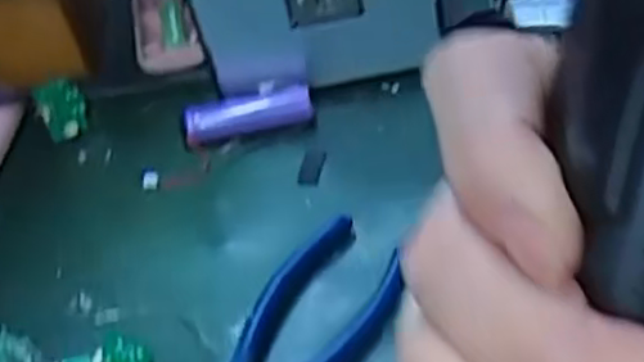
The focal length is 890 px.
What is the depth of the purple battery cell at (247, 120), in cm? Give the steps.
Edges: (182, 132), (312, 103)
True span ≈ 7.0 cm
Span in pixels = √((312 - 182)² + (132 - 103)²) = 133 px
Depth = focal length × true span / span in pixels = 890 × 7.0 / 133 = 46.8 cm
